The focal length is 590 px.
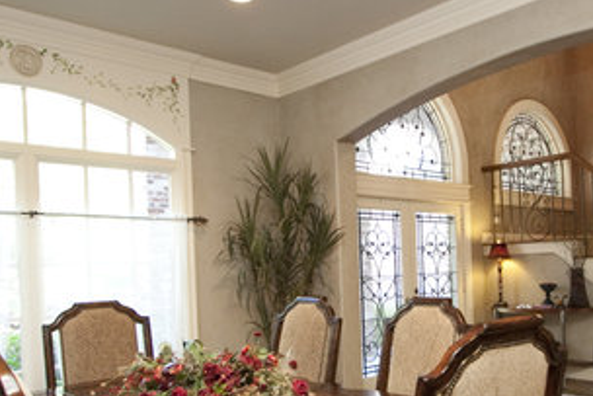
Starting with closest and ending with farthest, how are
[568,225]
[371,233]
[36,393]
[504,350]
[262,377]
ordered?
[504,350]
[262,377]
[36,393]
[371,233]
[568,225]

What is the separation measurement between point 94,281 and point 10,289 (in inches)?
17.5

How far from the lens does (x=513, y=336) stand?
119cm

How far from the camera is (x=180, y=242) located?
170 inches

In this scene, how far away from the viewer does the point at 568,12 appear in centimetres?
290

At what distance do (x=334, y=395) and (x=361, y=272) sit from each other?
2.87 meters

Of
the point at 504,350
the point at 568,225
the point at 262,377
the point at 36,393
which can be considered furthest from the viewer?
the point at 568,225

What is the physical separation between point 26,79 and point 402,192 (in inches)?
121

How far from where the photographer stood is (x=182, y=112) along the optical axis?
450 cm

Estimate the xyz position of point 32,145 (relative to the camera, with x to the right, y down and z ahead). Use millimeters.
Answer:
(-1522, -288, 3926)

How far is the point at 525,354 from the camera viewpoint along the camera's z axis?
1.21m

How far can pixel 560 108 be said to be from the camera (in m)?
7.22

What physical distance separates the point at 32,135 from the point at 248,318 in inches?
72.7

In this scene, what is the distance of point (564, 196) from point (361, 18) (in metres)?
4.32

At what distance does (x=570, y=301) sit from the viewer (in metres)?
5.07

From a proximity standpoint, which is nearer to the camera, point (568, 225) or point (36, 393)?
point (36, 393)

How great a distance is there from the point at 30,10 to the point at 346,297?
2.63 metres

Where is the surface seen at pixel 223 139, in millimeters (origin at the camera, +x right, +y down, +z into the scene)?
(-502, -418, 4639)

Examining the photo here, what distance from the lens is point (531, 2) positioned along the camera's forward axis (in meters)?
3.09

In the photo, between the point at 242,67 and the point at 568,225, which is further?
the point at 568,225

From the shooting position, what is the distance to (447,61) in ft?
11.7

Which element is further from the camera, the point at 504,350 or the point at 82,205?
the point at 82,205

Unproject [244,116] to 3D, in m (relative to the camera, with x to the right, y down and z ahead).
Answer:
(-0.35, -0.61, 4.79)
